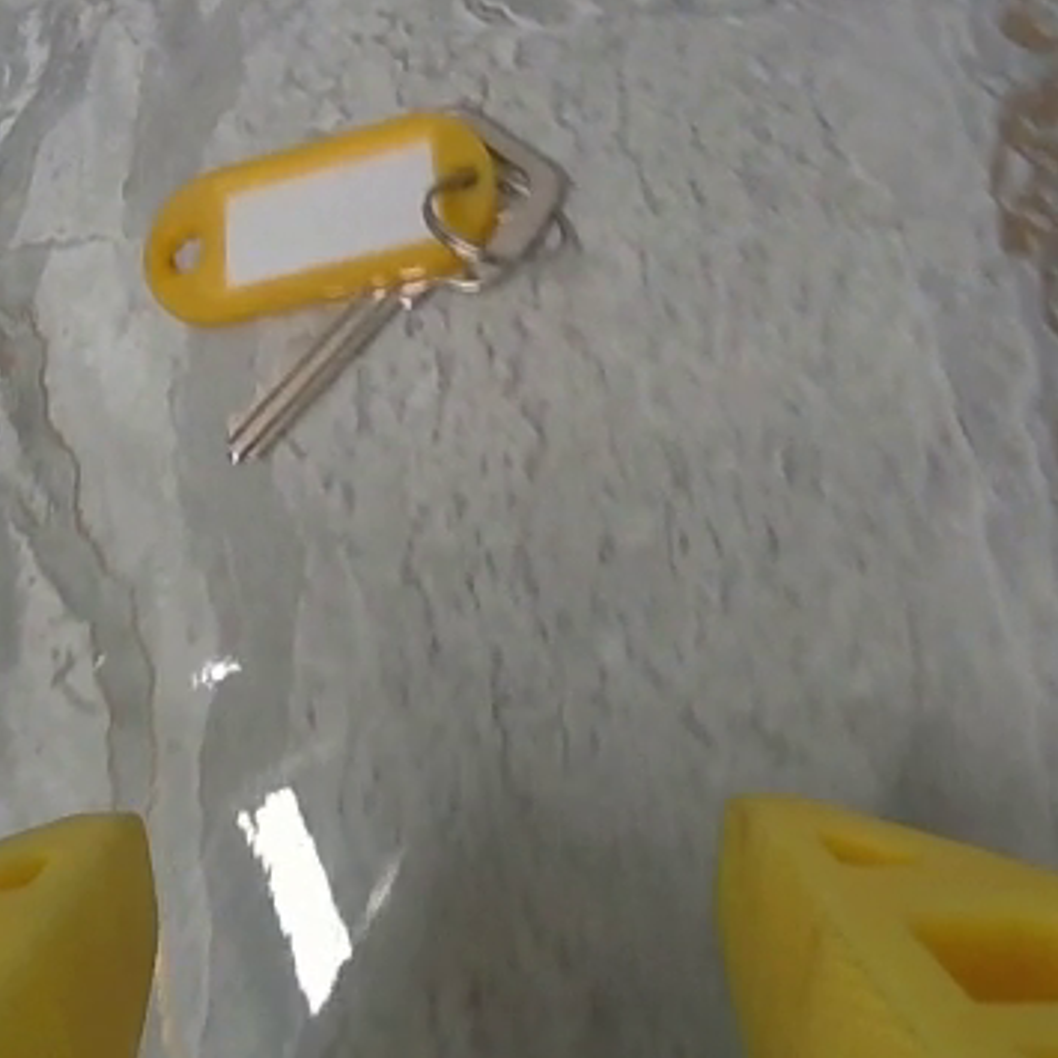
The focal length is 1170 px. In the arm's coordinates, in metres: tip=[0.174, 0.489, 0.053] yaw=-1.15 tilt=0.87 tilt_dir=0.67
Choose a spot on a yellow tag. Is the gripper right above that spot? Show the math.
Yellow tag: at (320, 225)
Going straight down, the gripper lands at: (514, 865)
Gap right in the image ≈ -0.020 m
Gap up in the image ≈ 0.077 m
Image right, in the arm's axes = (cos(yaw), sin(yaw)) = (cos(-1.15), sin(-1.15)) = (0.408, -0.913)
Image up, in the arm's axes = (-sin(yaw), cos(yaw)) = (0.913, 0.408)
Move = gap right × image right + gap up × image up = -0.020 × (0.408, -0.913) + 0.077 × (0.913, 0.408) = (0.062, 0.050) m
New position = tip + move = (0.174, 0.489) + (0.062, 0.050) = (0.236, 0.539) m
Length of the move = √(0.062² + 0.050²) = 0.080 m
Lined up (within 0.02 m)? 0.080 ≥ 0.02, so no
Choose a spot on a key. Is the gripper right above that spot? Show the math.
Key: at (311, 377)
Going straight down, the gripper lands at: (514, 865)
Gap right in the image ≈ -0.022 m
Gap up in the image ≈ 0.058 m
Image right, in the arm's axes = (cos(yaw), sin(yaw)) = (cos(-1.15), sin(-1.15)) = (0.408, -0.913)
Image up, in the arm's axes = (-sin(yaw), cos(yaw)) = (0.913, 0.408)
Move = gap right × image right + gap up × image up = -0.022 × (0.408, -0.913) + 0.058 × (0.913, 0.408) = (0.044, 0.044) m
New position = tip + move = (0.174, 0.489) + (0.044, 0.044) = (0.218, 0.533) m
Length of the move = √(0.044² + 0.044²) = 0.062 m
Lined up (within 0.02 m)? 0.062 ≥ 0.02, so no
